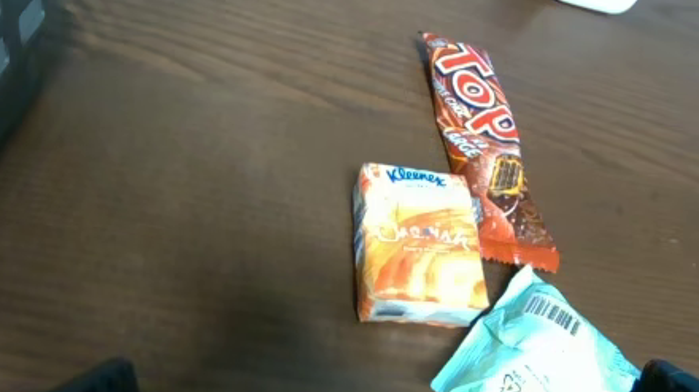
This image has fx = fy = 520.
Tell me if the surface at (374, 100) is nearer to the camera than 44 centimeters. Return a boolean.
True

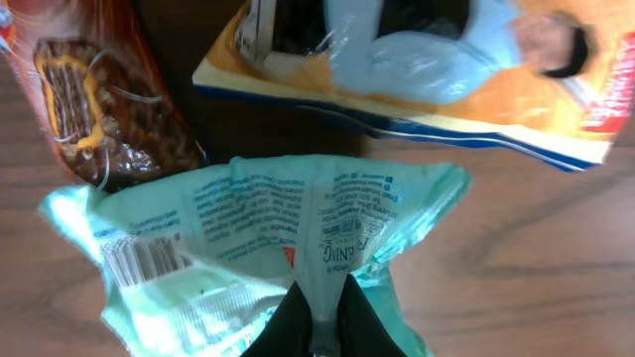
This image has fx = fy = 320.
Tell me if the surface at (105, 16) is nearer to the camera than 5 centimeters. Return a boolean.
False

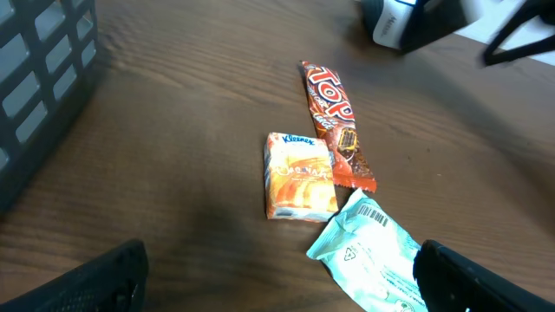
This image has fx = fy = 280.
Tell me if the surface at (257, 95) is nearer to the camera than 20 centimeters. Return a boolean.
False

